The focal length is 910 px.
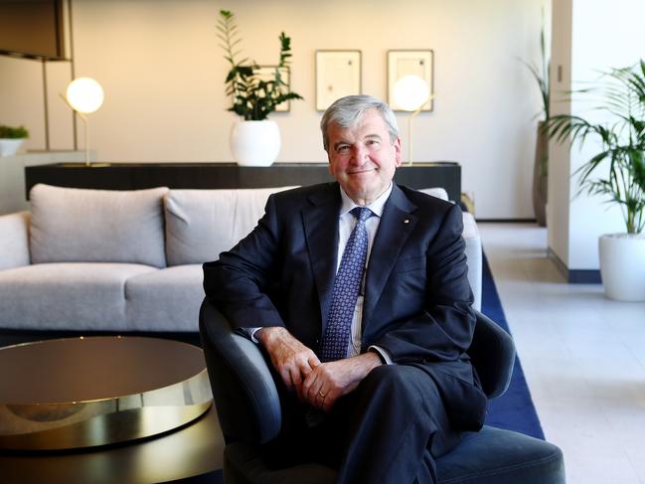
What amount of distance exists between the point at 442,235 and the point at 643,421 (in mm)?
1769

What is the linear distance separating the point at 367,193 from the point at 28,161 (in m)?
6.47

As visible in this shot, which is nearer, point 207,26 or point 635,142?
point 635,142

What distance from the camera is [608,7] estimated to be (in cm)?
664

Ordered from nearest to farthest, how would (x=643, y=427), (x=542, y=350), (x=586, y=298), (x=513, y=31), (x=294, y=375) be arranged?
(x=294, y=375)
(x=643, y=427)
(x=542, y=350)
(x=586, y=298)
(x=513, y=31)

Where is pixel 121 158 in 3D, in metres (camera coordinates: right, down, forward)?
(-2.48, -1.03, 11.17)

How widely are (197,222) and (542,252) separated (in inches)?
180

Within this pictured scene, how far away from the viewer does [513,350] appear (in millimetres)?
2513

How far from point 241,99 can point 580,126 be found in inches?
95.9

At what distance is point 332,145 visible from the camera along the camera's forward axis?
261cm

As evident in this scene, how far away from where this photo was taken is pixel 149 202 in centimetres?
521

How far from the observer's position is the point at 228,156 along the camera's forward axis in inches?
440

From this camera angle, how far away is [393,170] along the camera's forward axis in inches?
105

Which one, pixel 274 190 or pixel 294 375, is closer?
pixel 294 375

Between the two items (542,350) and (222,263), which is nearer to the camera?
(222,263)

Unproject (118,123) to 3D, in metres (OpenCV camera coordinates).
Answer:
(-2.51, -1.46, 11.16)

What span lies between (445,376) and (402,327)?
0.21 m

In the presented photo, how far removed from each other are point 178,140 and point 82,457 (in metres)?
8.76

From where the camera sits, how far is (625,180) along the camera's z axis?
6.85 meters

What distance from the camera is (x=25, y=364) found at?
322 centimetres

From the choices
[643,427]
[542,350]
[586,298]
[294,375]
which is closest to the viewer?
[294,375]

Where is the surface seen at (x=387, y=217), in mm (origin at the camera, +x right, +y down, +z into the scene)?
(187, -72, 2623)

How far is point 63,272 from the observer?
484cm
